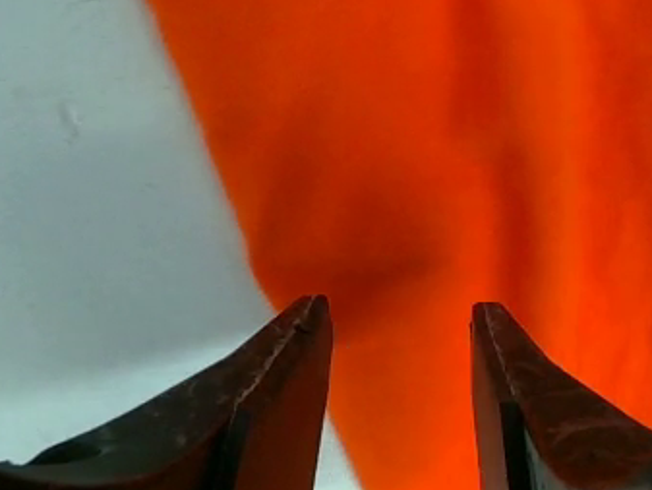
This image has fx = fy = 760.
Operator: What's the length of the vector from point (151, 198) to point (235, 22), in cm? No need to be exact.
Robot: 4cm
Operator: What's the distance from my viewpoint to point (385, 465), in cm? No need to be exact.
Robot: 19cm
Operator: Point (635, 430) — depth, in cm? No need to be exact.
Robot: 8cm
